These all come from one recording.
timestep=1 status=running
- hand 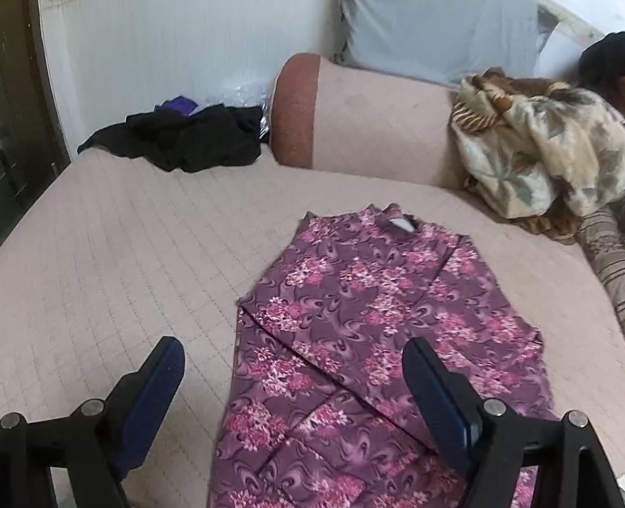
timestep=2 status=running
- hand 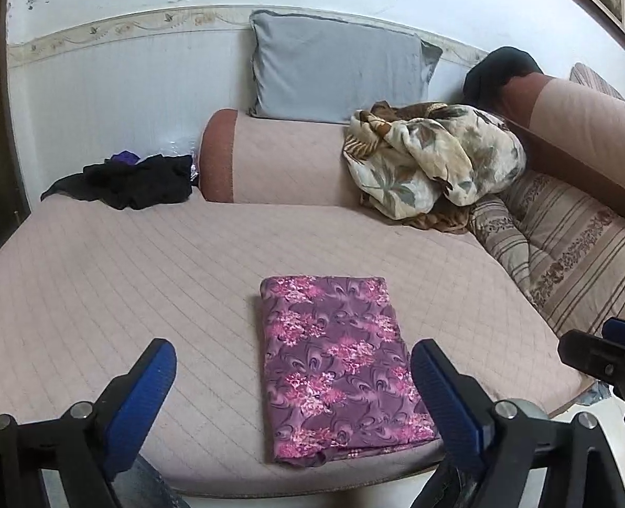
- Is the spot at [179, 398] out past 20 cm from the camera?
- yes
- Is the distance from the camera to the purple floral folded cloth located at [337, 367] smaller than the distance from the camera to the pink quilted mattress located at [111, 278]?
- yes
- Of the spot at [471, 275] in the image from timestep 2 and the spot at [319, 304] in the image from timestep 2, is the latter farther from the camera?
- no
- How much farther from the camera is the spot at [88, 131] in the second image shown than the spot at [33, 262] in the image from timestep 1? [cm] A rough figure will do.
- 51 cm
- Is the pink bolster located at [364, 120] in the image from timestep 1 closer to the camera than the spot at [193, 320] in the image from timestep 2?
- no
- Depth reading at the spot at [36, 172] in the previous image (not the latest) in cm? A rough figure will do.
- 77 cm
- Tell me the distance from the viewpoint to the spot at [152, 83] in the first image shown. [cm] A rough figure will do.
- 83 cm
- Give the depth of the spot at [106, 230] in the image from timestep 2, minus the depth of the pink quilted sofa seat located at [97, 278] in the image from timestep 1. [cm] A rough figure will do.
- 24 cm
